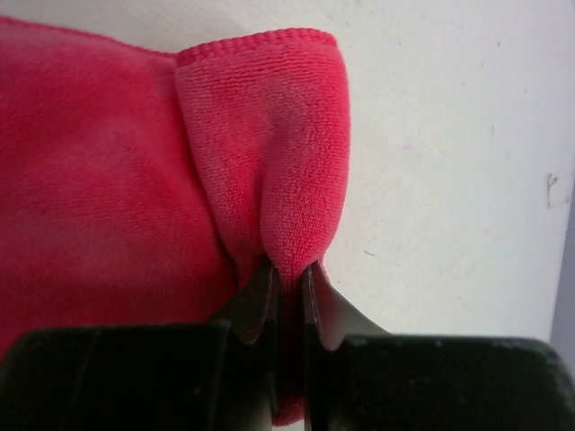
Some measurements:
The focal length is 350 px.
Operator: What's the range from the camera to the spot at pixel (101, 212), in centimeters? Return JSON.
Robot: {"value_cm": 12.0}
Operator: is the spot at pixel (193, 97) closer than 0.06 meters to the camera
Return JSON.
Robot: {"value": false}
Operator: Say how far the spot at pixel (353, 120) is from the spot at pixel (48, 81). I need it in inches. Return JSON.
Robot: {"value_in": 6.2}
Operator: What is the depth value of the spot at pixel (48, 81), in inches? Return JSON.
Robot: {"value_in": 4.5}
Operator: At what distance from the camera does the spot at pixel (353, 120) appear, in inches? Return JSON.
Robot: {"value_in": 8.7}
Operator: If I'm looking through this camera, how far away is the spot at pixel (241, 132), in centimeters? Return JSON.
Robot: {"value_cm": 13.0}
